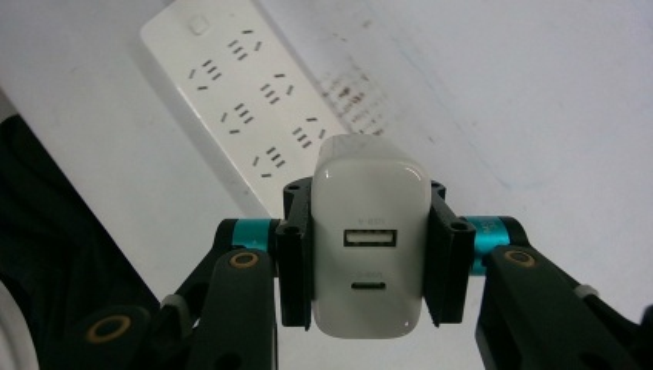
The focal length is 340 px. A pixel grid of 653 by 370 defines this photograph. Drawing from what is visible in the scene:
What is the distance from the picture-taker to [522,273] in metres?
0.066

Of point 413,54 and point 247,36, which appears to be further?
point 413,54

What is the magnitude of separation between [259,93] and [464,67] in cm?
17.3

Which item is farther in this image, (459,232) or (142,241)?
(142,241)

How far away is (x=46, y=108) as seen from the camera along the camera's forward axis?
290mm

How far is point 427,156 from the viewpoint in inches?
11.22

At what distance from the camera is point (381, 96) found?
0.933 feet

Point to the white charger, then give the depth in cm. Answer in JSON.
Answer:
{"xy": [370, 248], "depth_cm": 8.8}

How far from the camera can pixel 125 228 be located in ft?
0.958

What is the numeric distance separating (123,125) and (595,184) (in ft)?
1.338

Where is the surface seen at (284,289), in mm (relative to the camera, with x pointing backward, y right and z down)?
(-82, -10, 26)

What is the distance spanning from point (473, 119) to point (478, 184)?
5.5 cm

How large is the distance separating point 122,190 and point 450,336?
12.29 inches

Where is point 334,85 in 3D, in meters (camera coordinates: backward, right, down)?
(-0.285, 0.008, -0.084)

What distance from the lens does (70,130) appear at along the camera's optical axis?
0.952 ft

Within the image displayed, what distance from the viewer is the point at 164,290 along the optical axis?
29.3 cm

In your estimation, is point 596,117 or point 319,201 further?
point 596,117

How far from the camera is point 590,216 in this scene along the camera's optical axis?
284 millimetres
